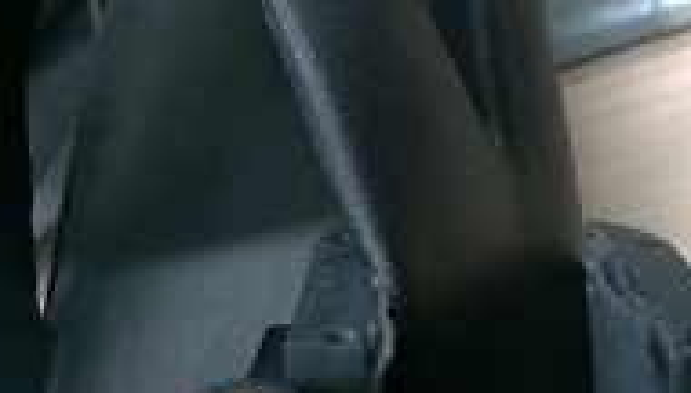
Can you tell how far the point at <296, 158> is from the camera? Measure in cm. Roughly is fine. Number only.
16

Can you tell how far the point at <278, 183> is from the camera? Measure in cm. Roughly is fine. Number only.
16

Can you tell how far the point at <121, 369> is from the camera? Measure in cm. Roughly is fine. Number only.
18

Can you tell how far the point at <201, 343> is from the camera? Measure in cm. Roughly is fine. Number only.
16

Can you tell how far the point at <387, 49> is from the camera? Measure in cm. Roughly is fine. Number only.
9

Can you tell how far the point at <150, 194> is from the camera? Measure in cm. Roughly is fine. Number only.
19

